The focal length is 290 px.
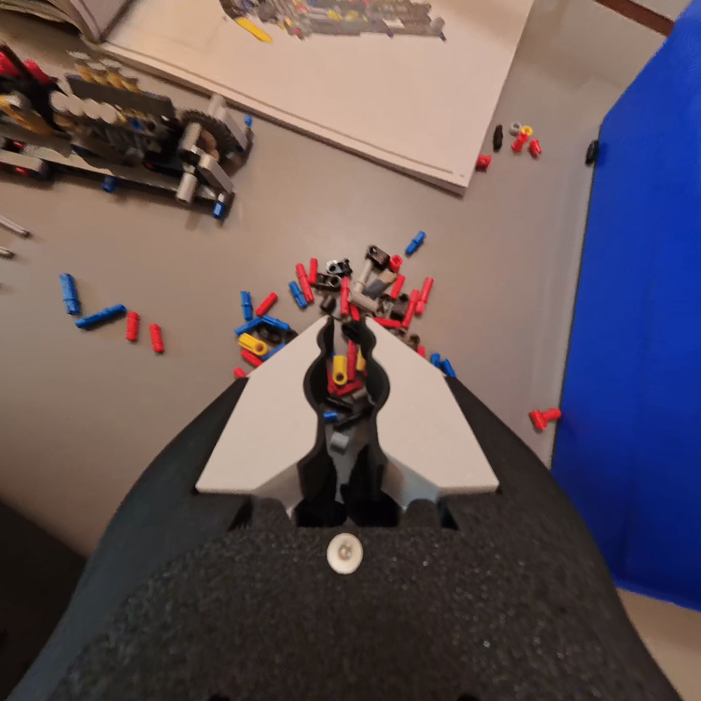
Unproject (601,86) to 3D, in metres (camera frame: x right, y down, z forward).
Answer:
(0.187, -0.197, 0.220)

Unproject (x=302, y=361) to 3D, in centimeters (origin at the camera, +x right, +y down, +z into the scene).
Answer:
(-1.7, 0.4, 10.3)

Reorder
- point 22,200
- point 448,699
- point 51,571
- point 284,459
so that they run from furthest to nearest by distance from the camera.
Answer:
point 22,200 → point 51,571 → point 284,459 → point 448,699

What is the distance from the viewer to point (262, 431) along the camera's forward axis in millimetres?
77

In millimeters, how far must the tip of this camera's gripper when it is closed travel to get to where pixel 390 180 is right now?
108

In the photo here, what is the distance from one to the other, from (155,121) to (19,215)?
0.099 meters

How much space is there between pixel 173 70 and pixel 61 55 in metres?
0.075

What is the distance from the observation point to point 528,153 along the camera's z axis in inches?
8.02

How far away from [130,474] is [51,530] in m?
0.041

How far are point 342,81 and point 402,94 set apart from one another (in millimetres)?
42

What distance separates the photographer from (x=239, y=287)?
171 millimetres

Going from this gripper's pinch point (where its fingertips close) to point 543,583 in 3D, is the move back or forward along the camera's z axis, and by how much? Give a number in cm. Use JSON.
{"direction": "back", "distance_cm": 10.6}

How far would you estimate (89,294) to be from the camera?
6.48 inches

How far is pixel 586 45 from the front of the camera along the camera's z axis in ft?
0.744

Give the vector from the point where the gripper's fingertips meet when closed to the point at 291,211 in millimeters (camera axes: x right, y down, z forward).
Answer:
(-36, -72, 31)

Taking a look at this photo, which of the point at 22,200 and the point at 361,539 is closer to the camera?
the point at 361,539

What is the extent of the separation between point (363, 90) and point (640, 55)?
0.735 feet

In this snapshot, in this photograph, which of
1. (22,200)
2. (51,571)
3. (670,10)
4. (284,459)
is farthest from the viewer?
(670,10)

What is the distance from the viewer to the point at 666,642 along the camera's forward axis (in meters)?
0.147

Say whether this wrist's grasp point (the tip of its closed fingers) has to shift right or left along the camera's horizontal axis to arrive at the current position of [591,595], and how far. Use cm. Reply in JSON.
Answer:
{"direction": "right", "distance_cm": 4.0}

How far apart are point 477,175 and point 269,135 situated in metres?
0.140

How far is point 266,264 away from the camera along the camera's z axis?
17.5cm

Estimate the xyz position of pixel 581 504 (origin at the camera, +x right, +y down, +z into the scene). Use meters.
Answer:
(0.104, 0.070, 0.133)

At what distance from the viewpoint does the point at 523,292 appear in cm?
18.2

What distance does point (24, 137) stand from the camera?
0.559 feet

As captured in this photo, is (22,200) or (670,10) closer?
(22,200)

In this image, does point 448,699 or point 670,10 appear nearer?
point 448,699
